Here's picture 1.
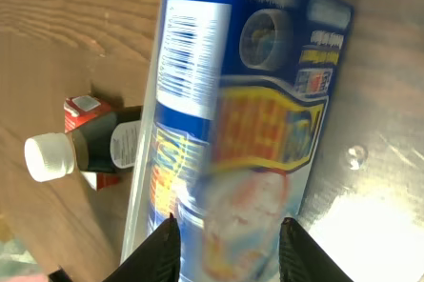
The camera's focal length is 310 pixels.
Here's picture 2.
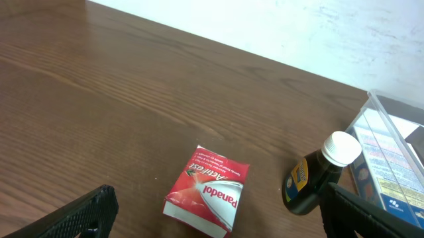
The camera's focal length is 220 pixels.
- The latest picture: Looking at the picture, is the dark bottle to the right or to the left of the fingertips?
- Right
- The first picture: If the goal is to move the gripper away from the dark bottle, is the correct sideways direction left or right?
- Right
